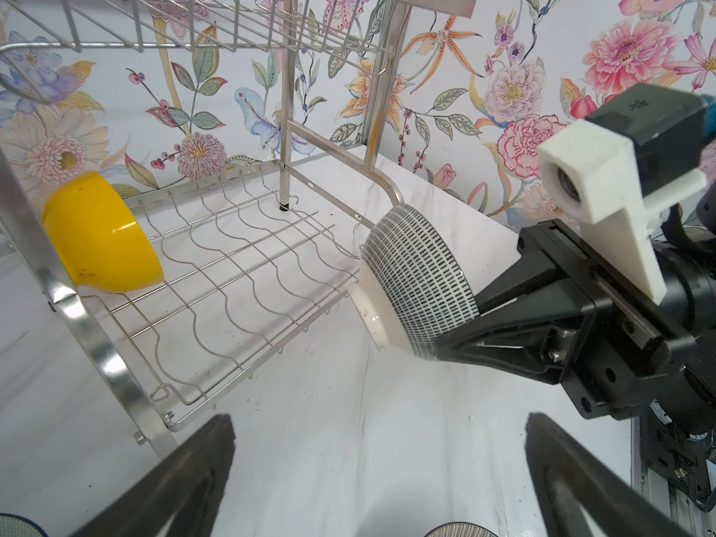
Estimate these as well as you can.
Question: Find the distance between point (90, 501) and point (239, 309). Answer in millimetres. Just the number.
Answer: 194

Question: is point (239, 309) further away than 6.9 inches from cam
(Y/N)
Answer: Y.

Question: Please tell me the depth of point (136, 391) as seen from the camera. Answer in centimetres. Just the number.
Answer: 19.0

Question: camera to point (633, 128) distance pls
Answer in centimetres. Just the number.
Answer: 10.0

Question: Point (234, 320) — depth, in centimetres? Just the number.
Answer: 38.2

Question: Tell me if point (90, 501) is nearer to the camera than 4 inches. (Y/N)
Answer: N.

